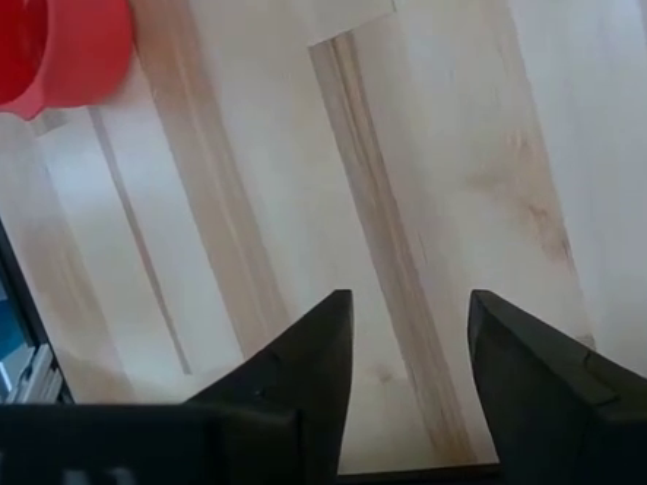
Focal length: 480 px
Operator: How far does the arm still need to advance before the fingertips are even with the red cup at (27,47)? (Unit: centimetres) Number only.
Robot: 15.9
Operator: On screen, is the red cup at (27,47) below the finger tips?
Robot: no
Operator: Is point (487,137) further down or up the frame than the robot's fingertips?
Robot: up
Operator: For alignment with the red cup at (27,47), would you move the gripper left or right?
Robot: left
